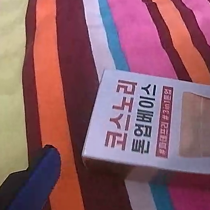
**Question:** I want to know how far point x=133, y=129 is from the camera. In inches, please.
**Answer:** ~4 inches

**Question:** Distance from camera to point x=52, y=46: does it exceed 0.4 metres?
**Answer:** no

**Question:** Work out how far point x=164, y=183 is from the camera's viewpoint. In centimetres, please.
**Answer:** ~12 centimetres

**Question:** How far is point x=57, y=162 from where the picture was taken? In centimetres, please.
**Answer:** ~11 centimetres

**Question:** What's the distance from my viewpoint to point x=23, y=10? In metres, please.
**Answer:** ~0.18 metres

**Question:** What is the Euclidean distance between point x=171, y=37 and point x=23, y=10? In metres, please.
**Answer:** ~0.12 metres

